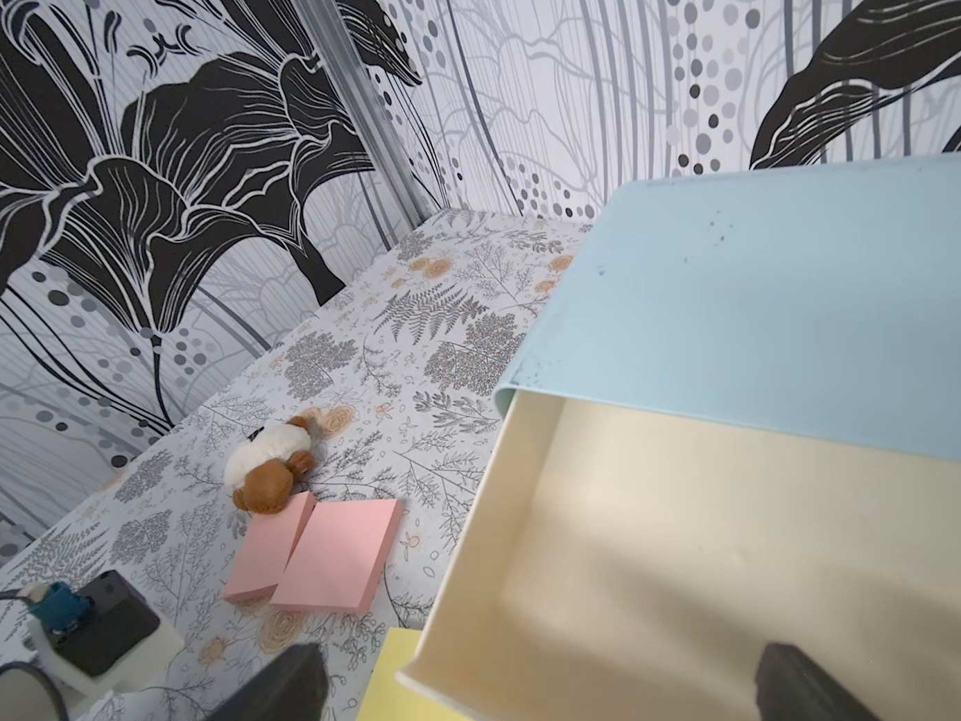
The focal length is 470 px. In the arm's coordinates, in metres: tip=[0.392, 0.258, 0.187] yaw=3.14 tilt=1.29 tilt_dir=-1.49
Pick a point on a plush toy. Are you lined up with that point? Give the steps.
Plush toy: pixel (263, 468)
Going straight down, the gripper lands at: (551, 680)
Offset right in the image ≈ -0.284 m
Offset up in the image ≈ 0.214 m
Image right, in the arm's axes = (cos(yaw), sin(yaw)) = (cos(3.14), sin(3.14)) = (-1.000, 0.002)
Image up, in the arm's axes = (-sin(yaw), cos(yaw)) = (-0.002, -1.000)
Move = offset right × image right + offset up × image up = -0.284 × (-1.000, 0.002) + 0.214 × (-0.002, -1.000) = (0.284, -0.215) m
Goal = tip + move = (0.392, 0.258) + (0.284, -0.215) = (0.676, 0.043) m
Length of the move = √(0.284² + (-0.215)²) = 0.356 m
Lined up (within 0.02 m)? 0.356 ≥ 0.02, so no
